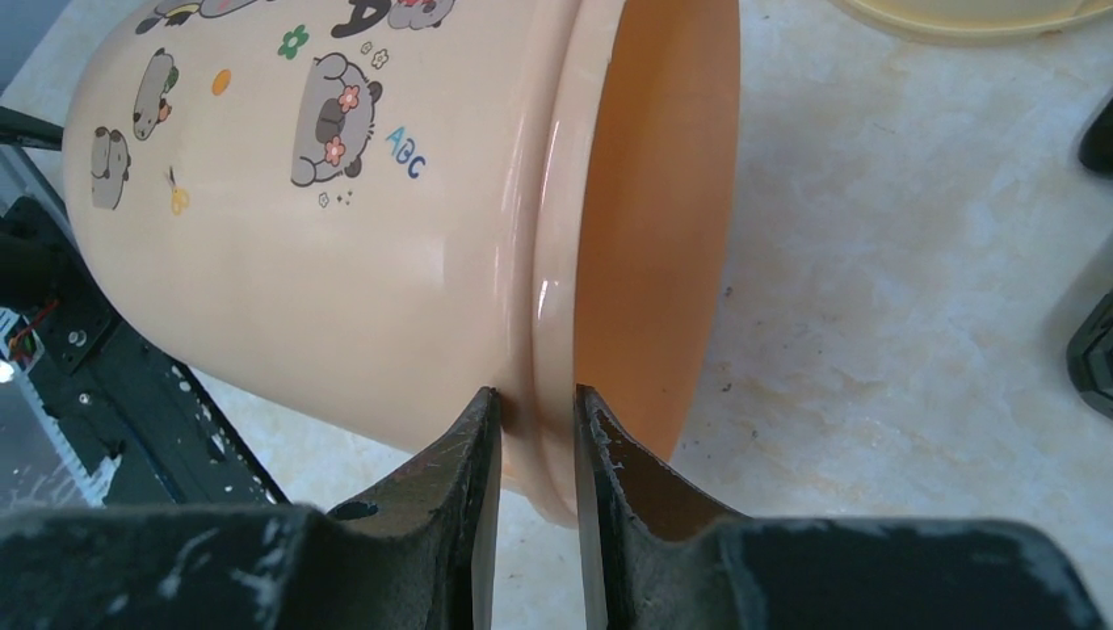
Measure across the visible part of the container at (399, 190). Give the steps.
True size ≈ 26.9 cm
Edge pixels: (88, 261), (721, 261)
Size in pixels = 721 − 88 = 633 px
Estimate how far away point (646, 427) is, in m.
0.240
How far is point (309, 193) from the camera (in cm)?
16.0
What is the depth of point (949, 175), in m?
0.311
